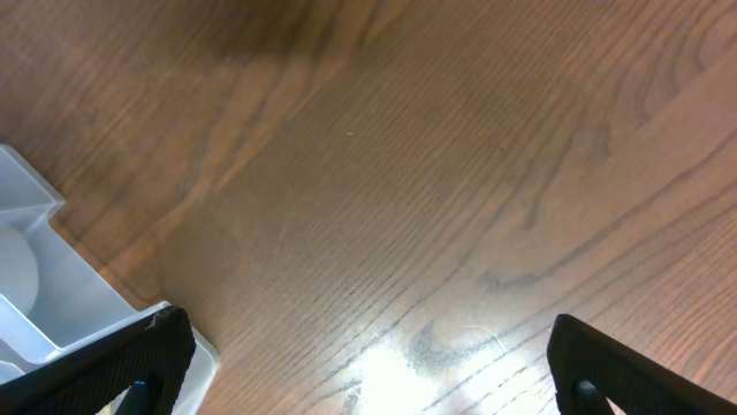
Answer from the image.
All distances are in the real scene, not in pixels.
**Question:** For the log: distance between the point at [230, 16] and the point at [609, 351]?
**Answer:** 28.5 cm

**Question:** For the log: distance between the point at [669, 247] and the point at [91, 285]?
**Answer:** 43.3 cm

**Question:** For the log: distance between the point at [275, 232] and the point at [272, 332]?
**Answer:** 7.7 cm

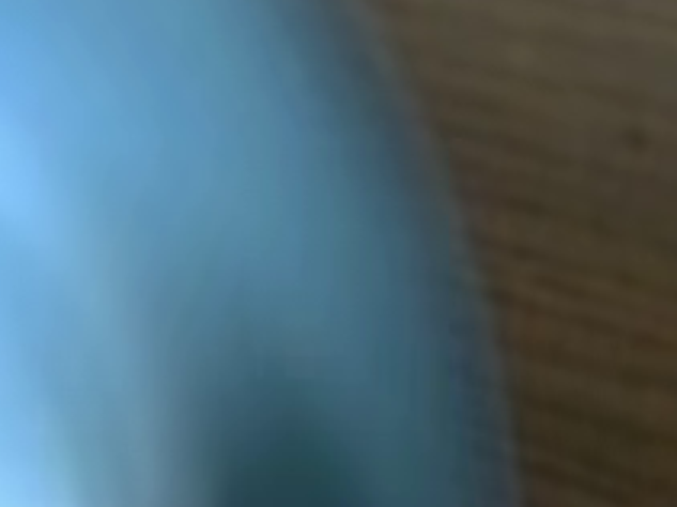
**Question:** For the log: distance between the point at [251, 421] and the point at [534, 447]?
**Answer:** 3.8 cm

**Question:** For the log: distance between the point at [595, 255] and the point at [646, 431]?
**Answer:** 2.5 cm

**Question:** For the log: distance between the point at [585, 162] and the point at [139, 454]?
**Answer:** 7.4 cm

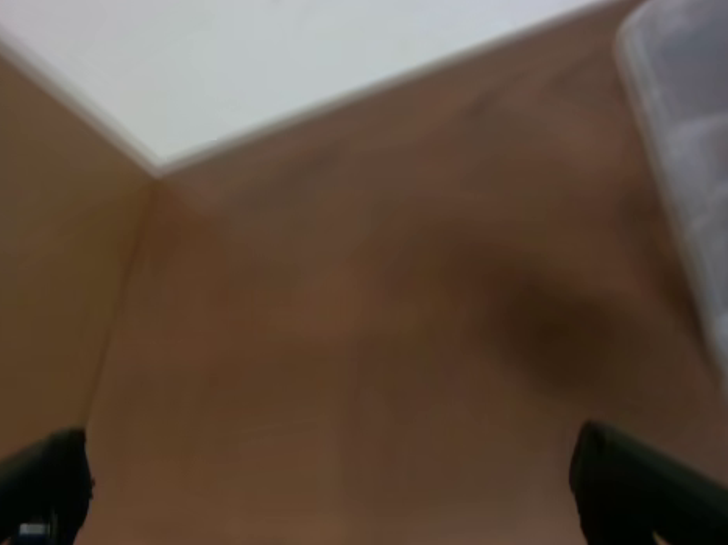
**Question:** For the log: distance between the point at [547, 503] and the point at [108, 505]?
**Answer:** 46.4 cm

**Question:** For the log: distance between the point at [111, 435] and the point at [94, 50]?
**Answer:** 49.5 cm

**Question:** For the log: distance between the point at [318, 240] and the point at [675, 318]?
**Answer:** 36.0 cm

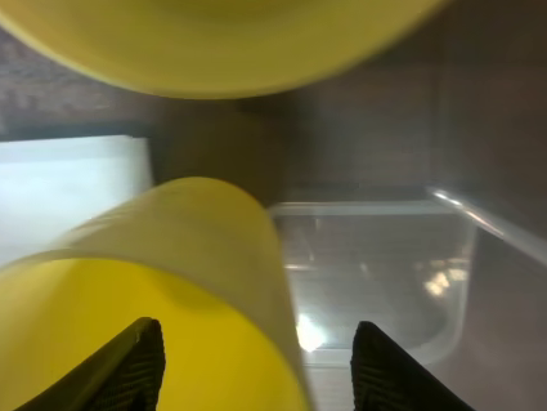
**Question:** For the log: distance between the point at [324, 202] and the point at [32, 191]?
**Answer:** 11.2 cm

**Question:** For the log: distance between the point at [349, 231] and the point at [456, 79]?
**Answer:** 6.4 cm

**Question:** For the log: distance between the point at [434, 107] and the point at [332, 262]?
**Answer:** 6.8 cm

